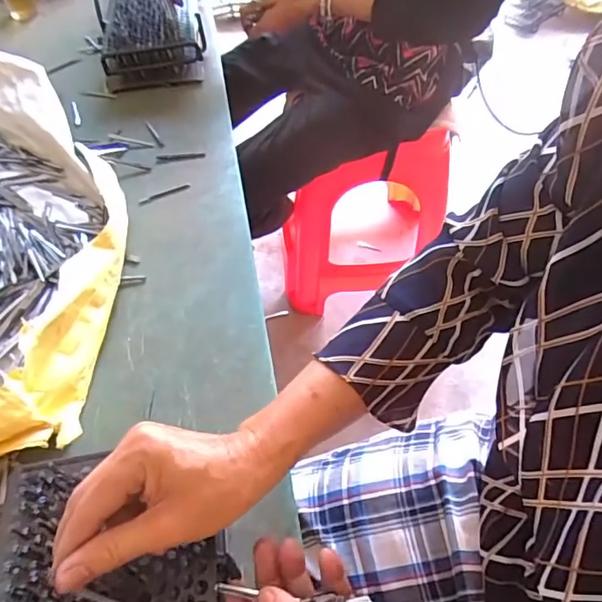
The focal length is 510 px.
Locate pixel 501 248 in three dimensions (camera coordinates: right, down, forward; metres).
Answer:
(0.129, -0.034, 0.321)

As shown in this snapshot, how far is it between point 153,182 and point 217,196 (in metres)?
0.094

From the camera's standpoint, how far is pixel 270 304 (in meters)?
1.346

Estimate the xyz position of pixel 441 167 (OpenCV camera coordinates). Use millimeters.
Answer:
(295, -281, 1049)

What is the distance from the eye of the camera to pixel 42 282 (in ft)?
1.780

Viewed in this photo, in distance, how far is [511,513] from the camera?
1.193ft

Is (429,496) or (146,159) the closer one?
(429,496)

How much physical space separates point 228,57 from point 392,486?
90.9 cm

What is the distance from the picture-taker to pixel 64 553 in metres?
0.275

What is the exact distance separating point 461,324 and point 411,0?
2.351 ft

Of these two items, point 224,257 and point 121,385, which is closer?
point 121,385

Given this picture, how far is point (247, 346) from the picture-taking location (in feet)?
1.673

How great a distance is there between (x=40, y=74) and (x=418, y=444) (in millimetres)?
745

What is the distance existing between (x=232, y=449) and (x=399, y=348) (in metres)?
0.128

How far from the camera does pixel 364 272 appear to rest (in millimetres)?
1168

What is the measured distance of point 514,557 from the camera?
1.141ft

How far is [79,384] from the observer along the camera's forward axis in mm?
479

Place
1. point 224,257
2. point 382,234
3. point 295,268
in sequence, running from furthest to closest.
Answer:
1. point 382,234
2. point 295,268
3. point 224,257

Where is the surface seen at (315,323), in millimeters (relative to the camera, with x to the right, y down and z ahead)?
(37, 57, 1283)

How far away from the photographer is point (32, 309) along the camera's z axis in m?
0.518

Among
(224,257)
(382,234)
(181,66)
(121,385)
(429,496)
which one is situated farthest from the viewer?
(382,234)

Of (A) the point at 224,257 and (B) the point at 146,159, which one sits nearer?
(A) the point at 224,257

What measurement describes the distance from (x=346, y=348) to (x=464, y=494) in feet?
0.602
